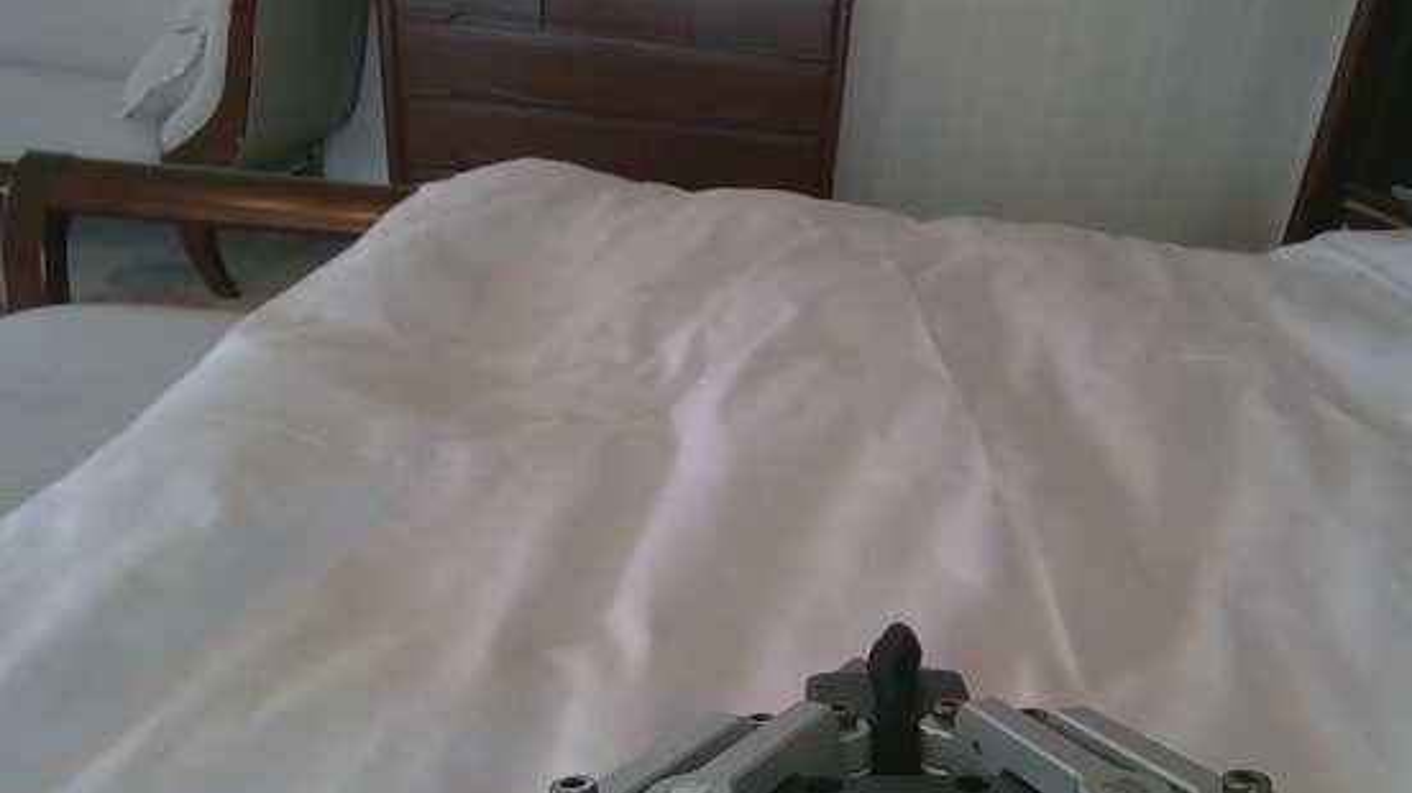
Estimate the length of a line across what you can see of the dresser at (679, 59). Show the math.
Physical size ≈ 114.5 cm
Edges: (378, 50), (844, 64)
Size in pixels = √((844 − 378)² + (64 − 50)²) = 466 px
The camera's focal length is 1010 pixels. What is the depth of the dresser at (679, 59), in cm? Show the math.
Distance = focal length × physical size ÷ size in pixels = 1010 × 114.5 ÷ 466 = 248.2 cm
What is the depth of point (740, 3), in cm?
245.8
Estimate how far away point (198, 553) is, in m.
0.410
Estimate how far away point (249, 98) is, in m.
2.244
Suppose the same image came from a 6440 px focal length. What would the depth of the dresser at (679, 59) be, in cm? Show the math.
Distance = focal length × physical size ÷ size in pixels = 6440 × 114.5 ÷ 466 = 1582.4 cm
